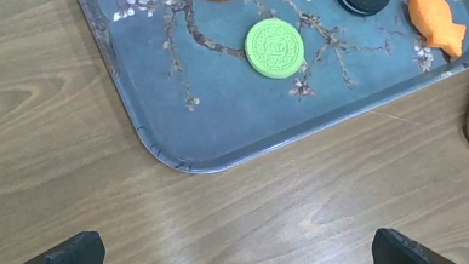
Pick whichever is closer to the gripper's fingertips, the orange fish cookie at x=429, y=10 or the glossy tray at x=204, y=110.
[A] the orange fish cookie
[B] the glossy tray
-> [B]
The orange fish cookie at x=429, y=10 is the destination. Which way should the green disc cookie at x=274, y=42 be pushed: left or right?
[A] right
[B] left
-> [A]
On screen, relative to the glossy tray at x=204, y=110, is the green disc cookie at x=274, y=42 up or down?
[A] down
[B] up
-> [B]
